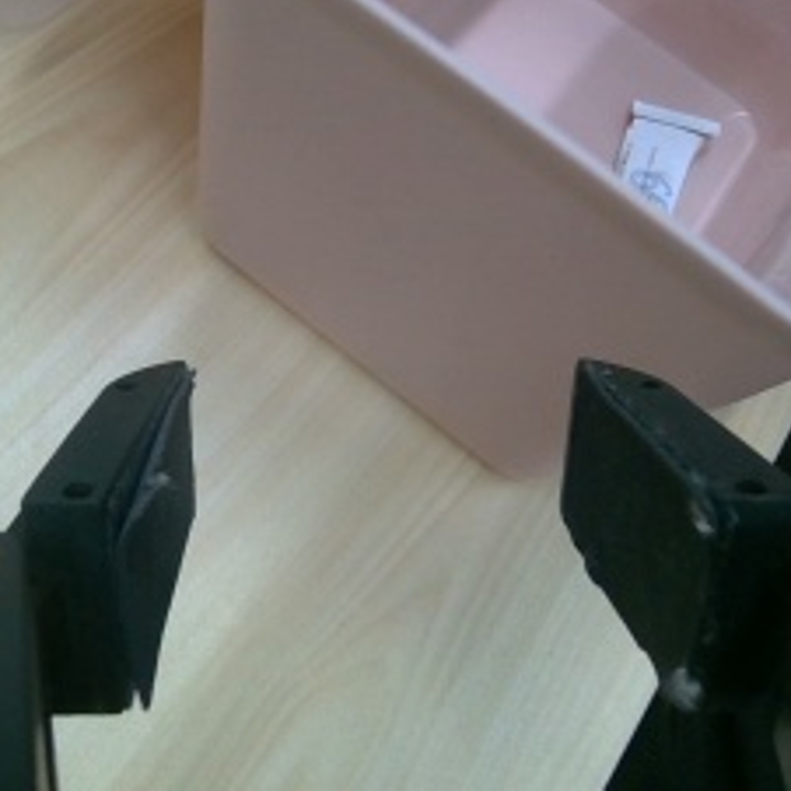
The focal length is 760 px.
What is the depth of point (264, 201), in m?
0.201
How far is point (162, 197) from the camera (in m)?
0.250
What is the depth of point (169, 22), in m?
0.274
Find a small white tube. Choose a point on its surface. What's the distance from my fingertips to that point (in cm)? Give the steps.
Where the fingertips would meet: pixel (373, 421), depth ≈ 11.4 cm
Small white tube: pixel (666, 138), depth ≈ 29.4 cm
Ahead = object depth - fingertip depth = 29.4 - 11.4 = 18.0 cm
Right of the fingertips ≈ 13.0 cm
Down from the fingertips ≈ -9.8 cm
Total distance = sqrt(ahead^2 + right^2 + down^2) = sqrt(18.0^2 + 13.0^2 + (-9.8)^2) = 24.3 cm
